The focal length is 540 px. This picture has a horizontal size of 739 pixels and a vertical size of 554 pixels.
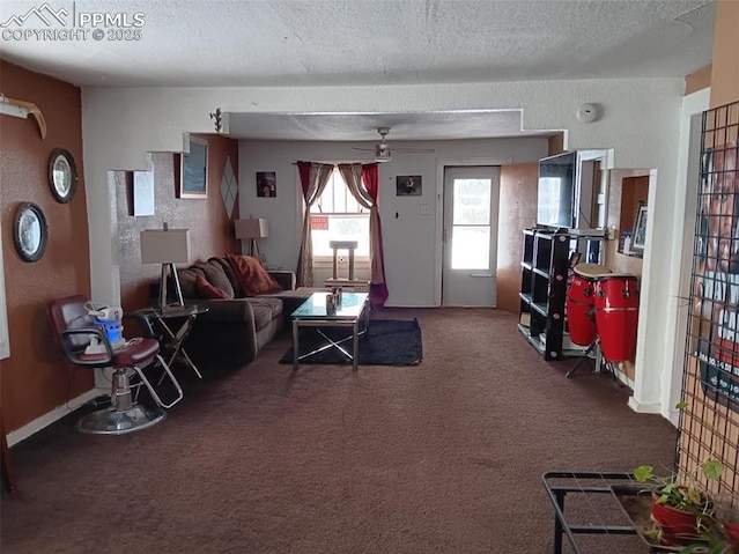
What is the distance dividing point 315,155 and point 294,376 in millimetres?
3712

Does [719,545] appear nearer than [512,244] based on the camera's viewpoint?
Yes

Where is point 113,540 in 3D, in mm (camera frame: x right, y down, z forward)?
(-1085, 1120, 2300)

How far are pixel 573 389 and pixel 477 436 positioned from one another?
1.28m

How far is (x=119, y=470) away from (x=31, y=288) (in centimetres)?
128

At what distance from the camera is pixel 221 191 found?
22.1 feet

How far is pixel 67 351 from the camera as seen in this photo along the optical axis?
130 inches

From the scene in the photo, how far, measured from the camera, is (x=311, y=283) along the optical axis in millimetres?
7415

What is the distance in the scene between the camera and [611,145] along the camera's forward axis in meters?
3.50

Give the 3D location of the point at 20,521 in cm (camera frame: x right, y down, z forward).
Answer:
(-156, 109, 243)

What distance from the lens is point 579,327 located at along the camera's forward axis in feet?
14.8

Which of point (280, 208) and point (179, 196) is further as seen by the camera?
point (280, 208)

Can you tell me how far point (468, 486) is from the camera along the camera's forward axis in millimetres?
2753

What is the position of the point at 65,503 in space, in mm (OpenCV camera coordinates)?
(-1443, 1076, 2570)

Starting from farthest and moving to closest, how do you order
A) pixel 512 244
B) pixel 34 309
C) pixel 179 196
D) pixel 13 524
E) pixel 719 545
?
pixel 512 244, pixel 179 196, pixel 34 309, pixel 13 524, pixel 719 545

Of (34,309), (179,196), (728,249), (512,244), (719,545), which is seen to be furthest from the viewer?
(512,244)

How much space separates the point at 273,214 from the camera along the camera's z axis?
7423 millimetres

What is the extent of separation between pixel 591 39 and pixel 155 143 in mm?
2787

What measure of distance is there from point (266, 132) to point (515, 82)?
11.7 ft

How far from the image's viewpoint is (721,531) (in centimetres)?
146

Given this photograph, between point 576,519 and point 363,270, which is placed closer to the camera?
point 576,519

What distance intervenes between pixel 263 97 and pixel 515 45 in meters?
1.72

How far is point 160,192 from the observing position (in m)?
5.09
